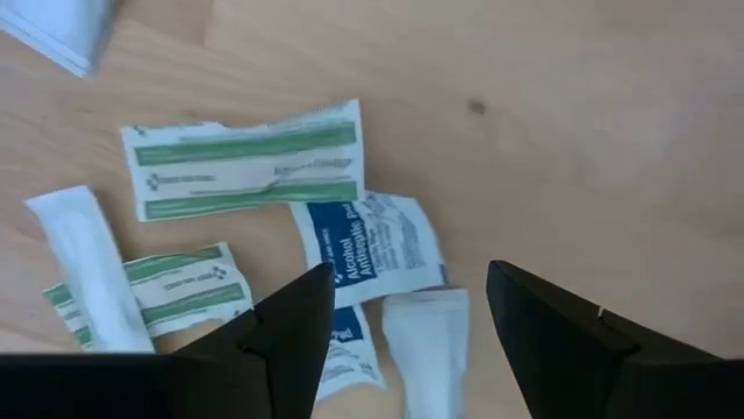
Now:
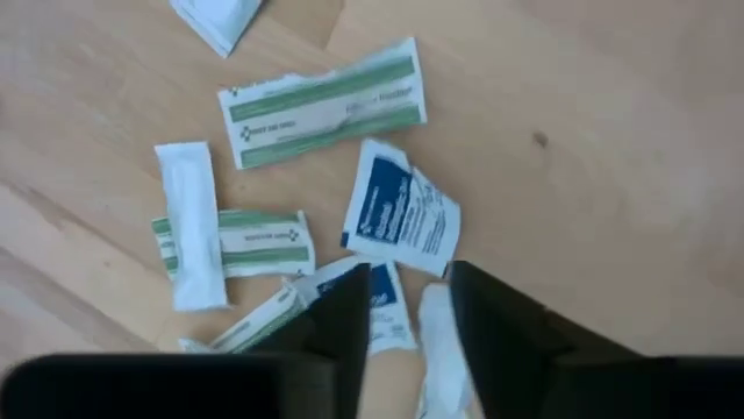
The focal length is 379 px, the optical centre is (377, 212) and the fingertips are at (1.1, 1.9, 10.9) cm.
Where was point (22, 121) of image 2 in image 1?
out of view
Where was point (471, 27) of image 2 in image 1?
out of view
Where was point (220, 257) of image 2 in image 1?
[140, 316]
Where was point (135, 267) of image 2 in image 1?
[43, 347]
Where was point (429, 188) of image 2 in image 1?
[372, 197]
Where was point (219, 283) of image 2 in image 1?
[146, 346]
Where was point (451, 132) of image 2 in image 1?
[383, 120]
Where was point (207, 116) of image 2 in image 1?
[84, 155]
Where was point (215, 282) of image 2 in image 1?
[141, 345]
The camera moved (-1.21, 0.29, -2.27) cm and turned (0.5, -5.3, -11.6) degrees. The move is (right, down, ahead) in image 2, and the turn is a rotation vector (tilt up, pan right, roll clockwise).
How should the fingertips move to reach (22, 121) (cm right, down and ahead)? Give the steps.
Same point in image 1: out of view, so can't triangulate
Depth by eye ≈ 19.4 cm
Right of the camera ≈ -18.4 cm
Down from the camera ≈ -4.7 cm
From the fingertips = (right, down, depth) − fingertips = (-18.4, -4.7, 19.4) − (1.1, 1.9, 10.9) = (-19.5, -6.6, 8.5) cm
Would the fingertips close on that exact spot? no
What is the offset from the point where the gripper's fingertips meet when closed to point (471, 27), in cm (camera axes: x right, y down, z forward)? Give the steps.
Same point in image 1: out of view, so can't triangulate
Depth by eye ≈ 13.7 cm
Right of the camera = (x − centre x) × depth / focal length = (471 − 377) × 13.7 / 379 = 3.4 cm
Down from the camera = (y − centre y) × depth / focal length = (27 − 212) × 13.7 / 379 = -6.7 cm
From the fingertips = (right, down, depth) − fingertips = (3.4, -6.7, 13.7) − (1.1, 1.9, 10.9) = (2.3, -8.6, 2.8) cm
Would the fingertips close on that exact spot? no
